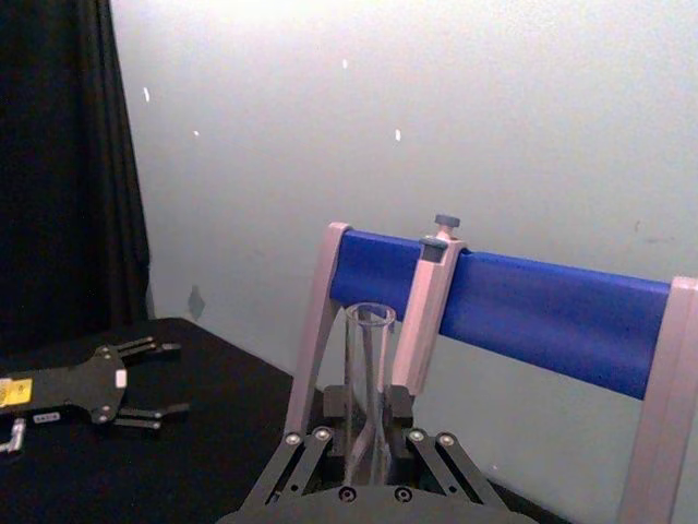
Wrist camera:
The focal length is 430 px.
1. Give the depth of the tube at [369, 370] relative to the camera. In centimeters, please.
approx. 13.9 cm
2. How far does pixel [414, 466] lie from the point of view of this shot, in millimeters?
approx. 131 mm
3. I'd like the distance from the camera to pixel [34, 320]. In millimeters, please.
approx. 886 mm
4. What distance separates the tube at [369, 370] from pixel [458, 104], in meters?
approx. 0.361 m
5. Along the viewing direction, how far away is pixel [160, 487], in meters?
approx. 0.442 m
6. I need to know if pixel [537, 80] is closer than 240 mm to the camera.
no
